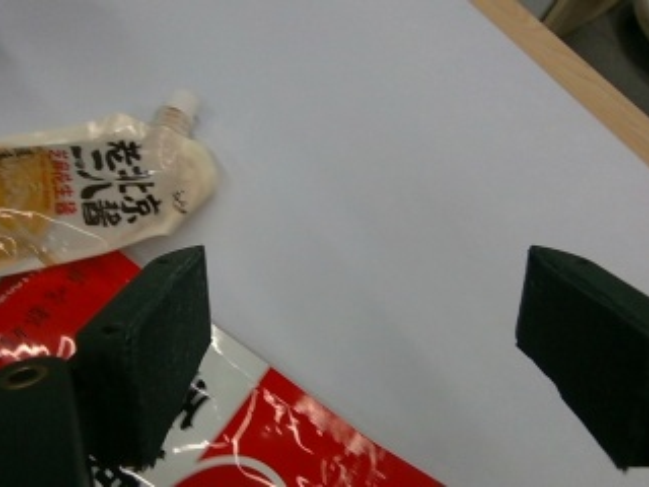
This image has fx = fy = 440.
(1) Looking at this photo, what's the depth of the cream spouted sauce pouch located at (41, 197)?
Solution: about 19.8 centimetres
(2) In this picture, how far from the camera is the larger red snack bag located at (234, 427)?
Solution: about 18.9 centimetres
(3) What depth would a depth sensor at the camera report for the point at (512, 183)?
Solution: about 29.3 centimetres
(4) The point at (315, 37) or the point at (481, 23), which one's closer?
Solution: the point at (315, 37)
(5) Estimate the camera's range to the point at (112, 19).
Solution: about 28.6 centimetres
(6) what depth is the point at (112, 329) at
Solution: about 6.7 centimetres
